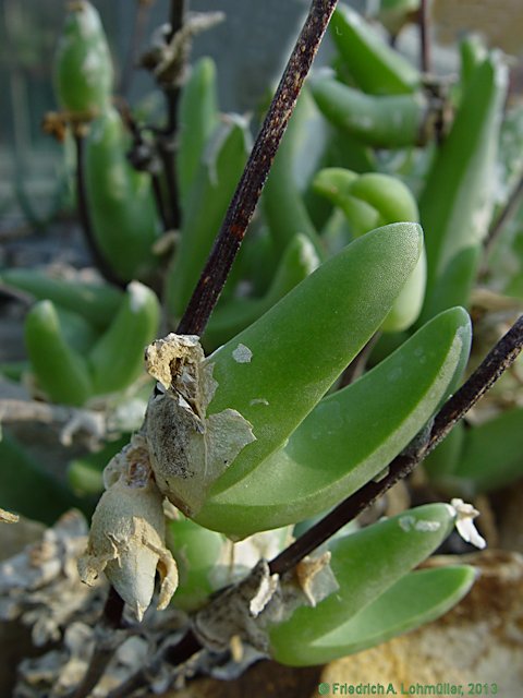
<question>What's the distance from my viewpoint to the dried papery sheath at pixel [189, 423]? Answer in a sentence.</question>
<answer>That's 101 millimeters.</answer>
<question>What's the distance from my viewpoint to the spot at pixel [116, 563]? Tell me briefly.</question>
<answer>Around 102 millimeters.</answer>
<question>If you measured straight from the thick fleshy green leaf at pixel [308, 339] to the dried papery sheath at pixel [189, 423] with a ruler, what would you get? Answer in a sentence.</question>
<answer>The distance is about 12 millimeters.</answer>
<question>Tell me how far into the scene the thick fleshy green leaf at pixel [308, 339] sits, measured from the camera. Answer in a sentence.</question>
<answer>I'd estimate 98 millimeters.</answer>
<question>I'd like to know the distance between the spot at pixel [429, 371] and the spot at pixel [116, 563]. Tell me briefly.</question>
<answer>Straight line: 31 millimeters.</answer>
